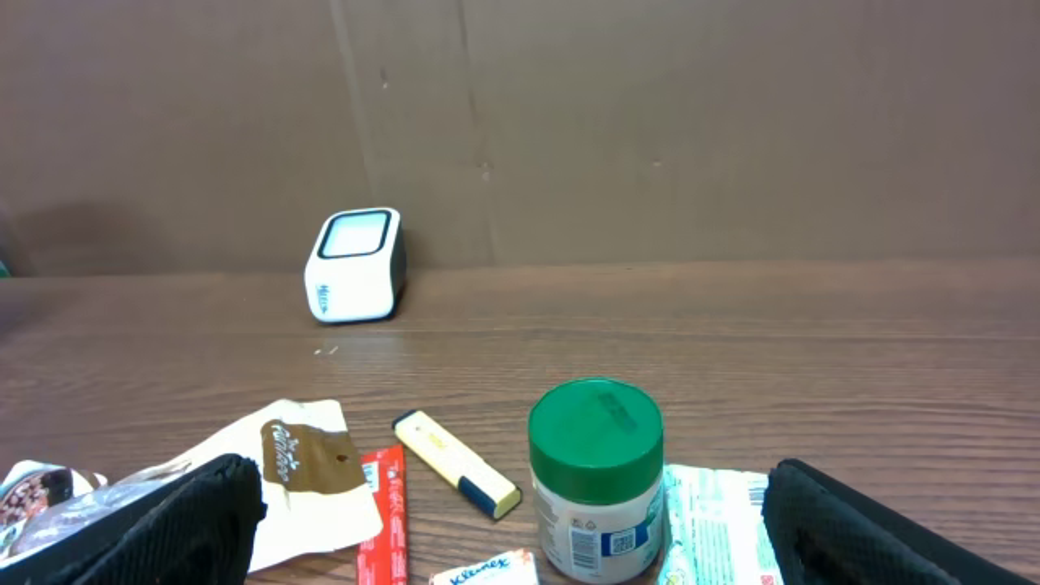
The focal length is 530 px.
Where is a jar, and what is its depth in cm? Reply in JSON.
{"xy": [593, 423], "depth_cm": 25.1}
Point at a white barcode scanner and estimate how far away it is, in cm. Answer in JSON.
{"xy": [359, 262], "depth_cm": 53.3}
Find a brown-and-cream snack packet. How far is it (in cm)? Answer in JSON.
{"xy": [322, 514], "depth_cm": 30.5}
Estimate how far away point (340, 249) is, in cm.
55.4
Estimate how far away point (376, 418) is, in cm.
40.8
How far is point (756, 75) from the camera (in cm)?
51.3
